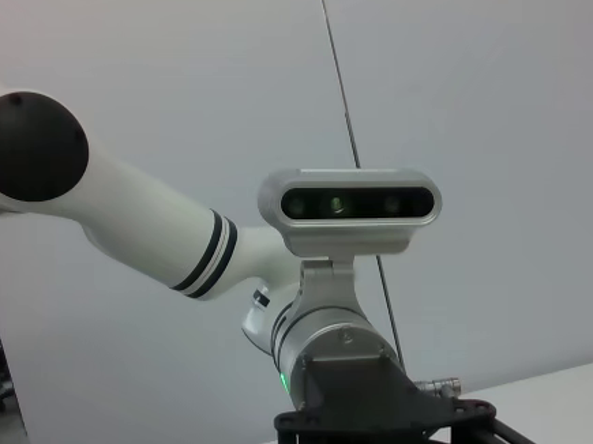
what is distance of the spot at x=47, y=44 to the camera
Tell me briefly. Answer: The camera is separated from the spot at x=47, y=44 by 83.4 cm.
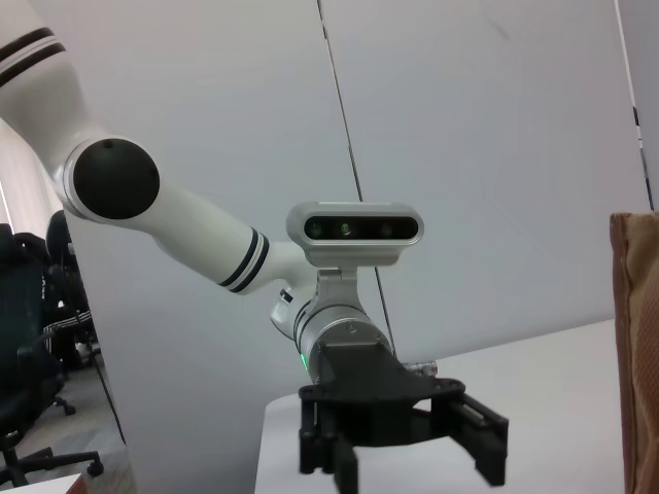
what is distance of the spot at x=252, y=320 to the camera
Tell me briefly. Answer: The camera is separated from the spot at x=252, y=320 by 86.6 cm.
